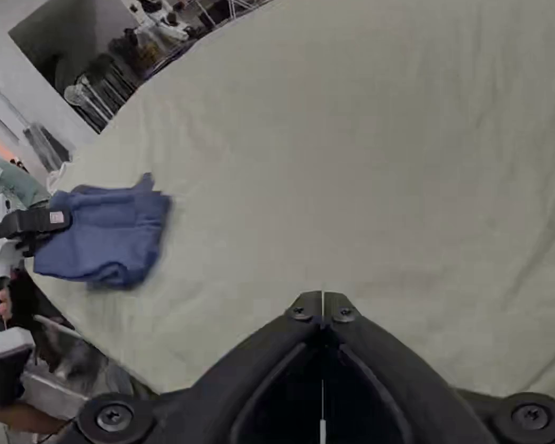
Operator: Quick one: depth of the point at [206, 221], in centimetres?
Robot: Around 32.9 cm.
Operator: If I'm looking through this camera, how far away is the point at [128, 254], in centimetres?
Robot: Maybe 36.0 cm.
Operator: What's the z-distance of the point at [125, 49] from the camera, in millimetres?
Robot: Estimated at 3981 mm.
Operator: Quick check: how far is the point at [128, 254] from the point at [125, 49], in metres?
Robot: About 5.108 m, straight-line.
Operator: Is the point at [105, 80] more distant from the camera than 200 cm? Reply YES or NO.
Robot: YES
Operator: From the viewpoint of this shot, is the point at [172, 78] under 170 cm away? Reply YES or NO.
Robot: YES
